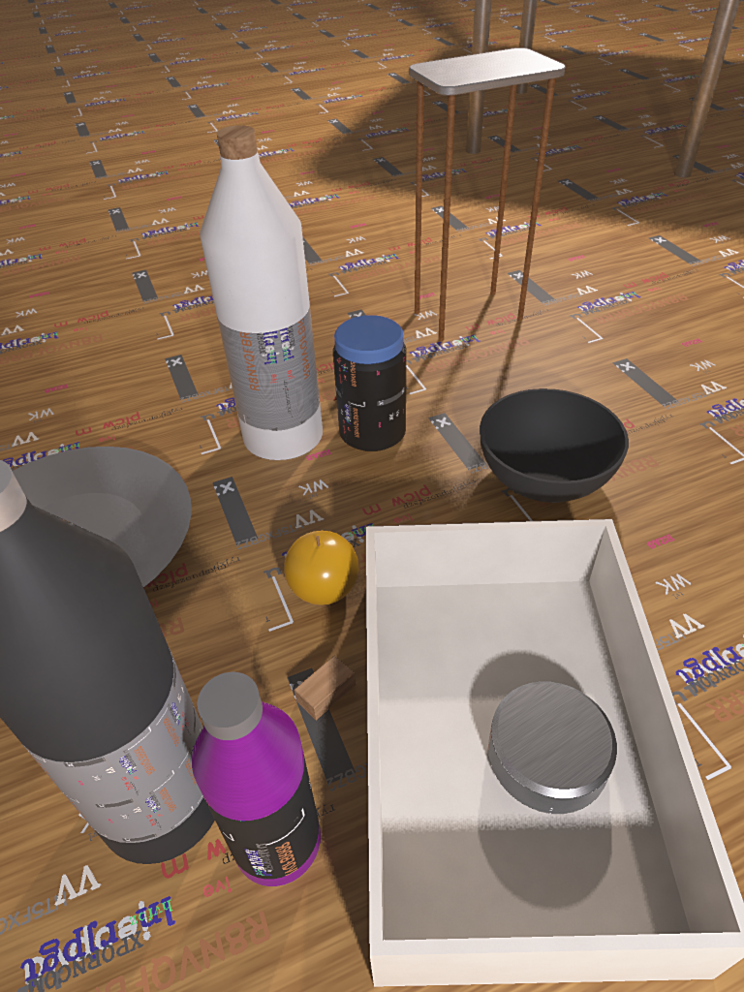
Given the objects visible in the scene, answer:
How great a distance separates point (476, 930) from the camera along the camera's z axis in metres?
0.437

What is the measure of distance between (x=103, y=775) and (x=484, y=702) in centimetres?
28.4

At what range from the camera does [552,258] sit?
3.429 feet

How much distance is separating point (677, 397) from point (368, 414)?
0.363 m

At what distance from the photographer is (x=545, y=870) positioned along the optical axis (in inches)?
18.08

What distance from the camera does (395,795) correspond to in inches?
19.52

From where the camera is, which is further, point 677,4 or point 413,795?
point 677,4

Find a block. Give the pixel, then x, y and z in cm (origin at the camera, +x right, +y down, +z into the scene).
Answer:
[325, 687], at (-3.6, 14.5, 53.9)

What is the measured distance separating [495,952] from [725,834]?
20.3 centimetres

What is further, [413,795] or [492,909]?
[413,795]

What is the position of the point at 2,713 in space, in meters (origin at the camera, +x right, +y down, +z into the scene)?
(-0.174, 0.103, 0.335)

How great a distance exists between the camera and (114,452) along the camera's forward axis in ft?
2.407

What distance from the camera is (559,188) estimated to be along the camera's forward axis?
1.220 m

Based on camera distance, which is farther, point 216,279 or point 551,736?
point 216,279

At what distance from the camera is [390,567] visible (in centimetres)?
60.5

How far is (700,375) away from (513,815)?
578 millimetres

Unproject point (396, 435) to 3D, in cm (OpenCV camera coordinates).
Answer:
(2.6, -6.4, 74.6)

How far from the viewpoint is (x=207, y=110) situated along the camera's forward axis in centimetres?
157.3
